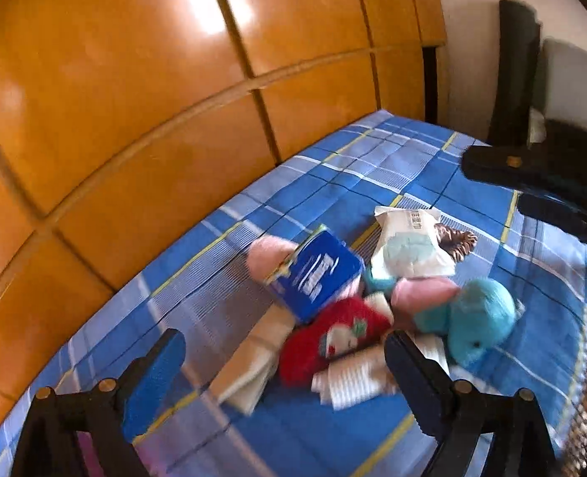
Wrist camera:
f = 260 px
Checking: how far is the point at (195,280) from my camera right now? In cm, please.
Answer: Approximately 30.9 centimeters.
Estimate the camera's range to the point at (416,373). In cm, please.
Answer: Approximately 7.5 centimeters.
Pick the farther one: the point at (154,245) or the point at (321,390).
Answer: The point at (154,245).
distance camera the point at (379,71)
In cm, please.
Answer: Approximately 57.2 centimeters.
